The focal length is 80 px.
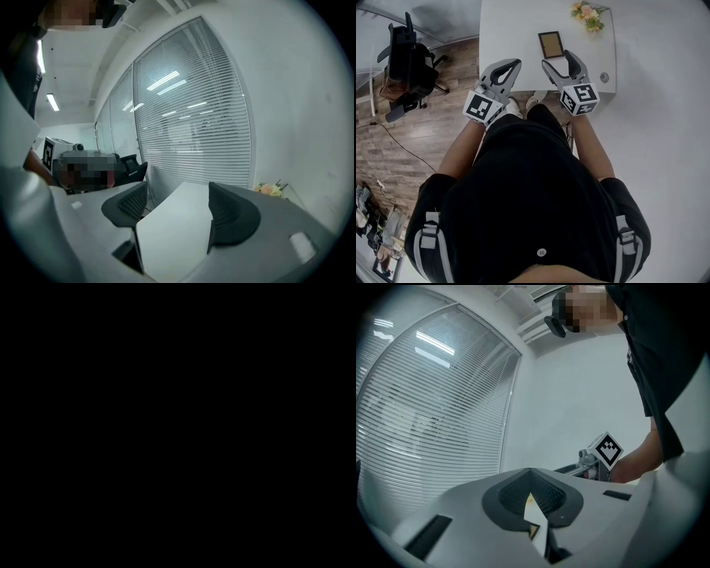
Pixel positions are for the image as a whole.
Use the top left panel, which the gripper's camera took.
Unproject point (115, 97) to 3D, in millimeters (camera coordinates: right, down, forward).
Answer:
(-1242, -874, 1376)

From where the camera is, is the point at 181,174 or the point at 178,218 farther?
the point at 181,174

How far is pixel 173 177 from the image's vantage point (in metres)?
0.794

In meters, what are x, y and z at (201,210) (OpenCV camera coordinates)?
(0.132, 0.372, 0.358)

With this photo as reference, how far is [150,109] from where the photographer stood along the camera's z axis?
862 millimetres

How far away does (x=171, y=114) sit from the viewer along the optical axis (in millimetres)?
720

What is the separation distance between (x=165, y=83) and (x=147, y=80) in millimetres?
318

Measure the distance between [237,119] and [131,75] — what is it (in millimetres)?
1528

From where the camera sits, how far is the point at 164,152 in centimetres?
81.4

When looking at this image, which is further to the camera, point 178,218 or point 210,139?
point 210,139

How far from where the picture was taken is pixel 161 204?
44.1 centimetres

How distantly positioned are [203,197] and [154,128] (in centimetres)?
74.7

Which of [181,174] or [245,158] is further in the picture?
[181,174]

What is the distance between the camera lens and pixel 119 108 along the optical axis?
4.209 feet

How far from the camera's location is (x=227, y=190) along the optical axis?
0.057 metres

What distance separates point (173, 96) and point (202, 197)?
0.815 metres

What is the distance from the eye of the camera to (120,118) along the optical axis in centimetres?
129.5
